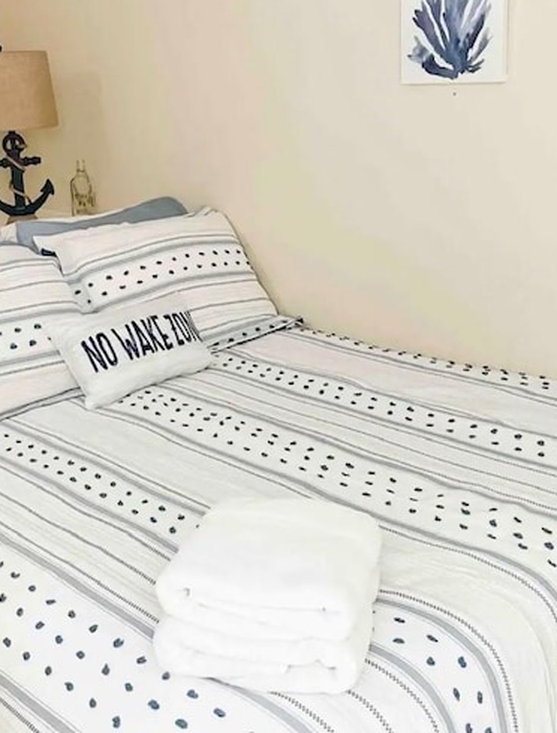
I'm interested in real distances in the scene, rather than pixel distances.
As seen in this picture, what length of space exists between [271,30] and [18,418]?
1.25m

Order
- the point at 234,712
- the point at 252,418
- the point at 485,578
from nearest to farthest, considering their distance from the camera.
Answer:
the point at 234,712
the point at 485,578
the point at 252,418

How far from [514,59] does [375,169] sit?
465mm

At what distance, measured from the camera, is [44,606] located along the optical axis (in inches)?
54.1

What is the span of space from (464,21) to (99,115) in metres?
1.35

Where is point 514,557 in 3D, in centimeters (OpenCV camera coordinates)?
(36, 29, 147)

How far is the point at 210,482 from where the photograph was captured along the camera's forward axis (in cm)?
174

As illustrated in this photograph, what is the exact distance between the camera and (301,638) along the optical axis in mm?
1181

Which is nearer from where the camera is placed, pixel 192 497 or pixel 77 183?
pixel 192 497

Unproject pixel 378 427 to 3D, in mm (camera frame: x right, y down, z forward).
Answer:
(207, 125, 1970)

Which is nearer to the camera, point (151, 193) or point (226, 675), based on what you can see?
point (226, 675)

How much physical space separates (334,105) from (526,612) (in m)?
1.50

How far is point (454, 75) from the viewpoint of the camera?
219 cm

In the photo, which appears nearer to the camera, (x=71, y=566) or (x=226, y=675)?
(x=226, y=675)

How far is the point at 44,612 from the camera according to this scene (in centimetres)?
136

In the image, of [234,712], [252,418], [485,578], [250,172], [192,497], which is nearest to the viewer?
[234,712]

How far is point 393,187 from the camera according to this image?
7.85 ft

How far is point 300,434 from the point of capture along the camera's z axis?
195cm

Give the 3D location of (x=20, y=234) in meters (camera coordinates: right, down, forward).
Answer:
(-0.73, -0.38, 2.58)

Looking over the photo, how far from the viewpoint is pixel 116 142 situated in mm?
2990

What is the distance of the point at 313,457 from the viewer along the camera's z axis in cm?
183

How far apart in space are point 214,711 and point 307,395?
3.55 feet

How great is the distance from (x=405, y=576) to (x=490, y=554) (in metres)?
0.15
